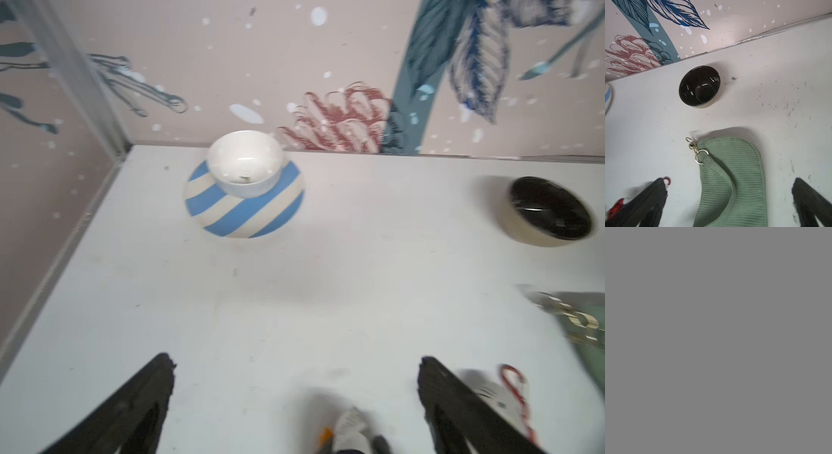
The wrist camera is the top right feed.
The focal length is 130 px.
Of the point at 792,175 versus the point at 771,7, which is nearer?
the point at 792,175

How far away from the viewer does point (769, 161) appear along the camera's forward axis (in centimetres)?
27.2

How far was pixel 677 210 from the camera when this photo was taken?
0.972 feet

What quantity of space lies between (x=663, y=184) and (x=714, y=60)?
0.392 meters

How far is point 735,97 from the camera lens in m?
0.353

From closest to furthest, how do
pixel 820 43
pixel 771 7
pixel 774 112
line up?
1. pixel 774 112
2. pixel 820 43
3. pixel 771 7

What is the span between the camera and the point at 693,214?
0.284 metres

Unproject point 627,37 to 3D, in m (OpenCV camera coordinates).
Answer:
(-0.299, -0.237, 0.448)

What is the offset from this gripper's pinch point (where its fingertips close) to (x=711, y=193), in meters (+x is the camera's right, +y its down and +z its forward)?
(-0.023, 0.115, 0.190)

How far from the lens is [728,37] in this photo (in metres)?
0.447

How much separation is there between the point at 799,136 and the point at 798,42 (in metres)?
0.263

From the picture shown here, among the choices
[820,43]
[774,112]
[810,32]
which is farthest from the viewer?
[810,32]

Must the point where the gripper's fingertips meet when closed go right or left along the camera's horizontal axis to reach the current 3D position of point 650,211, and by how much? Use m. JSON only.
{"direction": "left", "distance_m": 0.051}

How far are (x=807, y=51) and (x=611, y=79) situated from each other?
759mm

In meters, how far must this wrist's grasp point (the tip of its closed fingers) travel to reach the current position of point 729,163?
0.207

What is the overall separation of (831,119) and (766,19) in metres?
0.350

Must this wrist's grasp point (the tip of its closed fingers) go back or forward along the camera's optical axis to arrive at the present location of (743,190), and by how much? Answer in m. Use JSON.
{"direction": "forward", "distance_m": 0.174}

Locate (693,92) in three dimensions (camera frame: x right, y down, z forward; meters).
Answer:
(-0.067, -0.056, 0.365)

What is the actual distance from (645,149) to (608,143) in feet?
0.476

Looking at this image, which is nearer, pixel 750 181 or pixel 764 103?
pixel 750 181

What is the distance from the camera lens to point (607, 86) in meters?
0.523

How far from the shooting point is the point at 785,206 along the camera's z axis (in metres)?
0.237

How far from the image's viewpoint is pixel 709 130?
1.121 feet

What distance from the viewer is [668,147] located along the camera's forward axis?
0.361m

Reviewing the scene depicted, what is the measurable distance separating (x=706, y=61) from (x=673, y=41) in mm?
143

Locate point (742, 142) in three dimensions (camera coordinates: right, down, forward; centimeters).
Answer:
(5.7, 6.2, 29.5)
